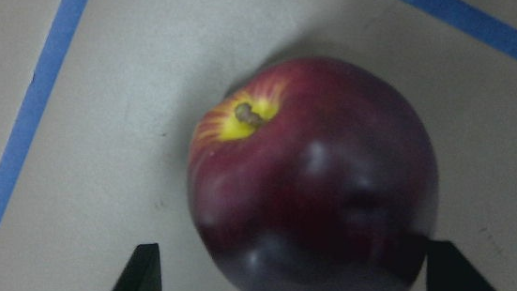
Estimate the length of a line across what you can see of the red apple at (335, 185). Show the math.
Actual size ≈ 8.6 cm
Opposite edges: (189, 185), (436, 185)
Apparent size = 436 - 189 = 247 px
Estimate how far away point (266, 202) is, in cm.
13.0
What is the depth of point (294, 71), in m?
0.149
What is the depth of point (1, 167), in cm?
19.1
